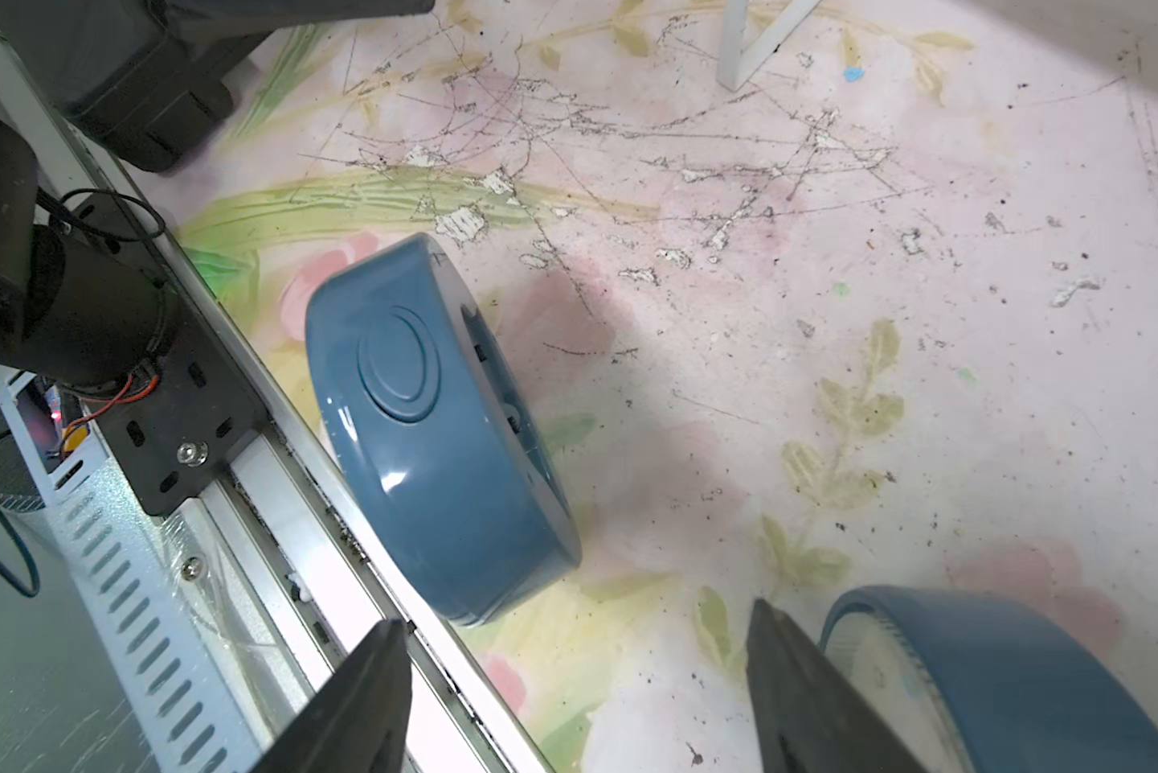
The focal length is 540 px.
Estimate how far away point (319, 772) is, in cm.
6.4
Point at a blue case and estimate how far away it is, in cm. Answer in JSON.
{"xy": [439, 450], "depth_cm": 13.5}
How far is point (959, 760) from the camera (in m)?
0.11
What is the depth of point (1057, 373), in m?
0.23
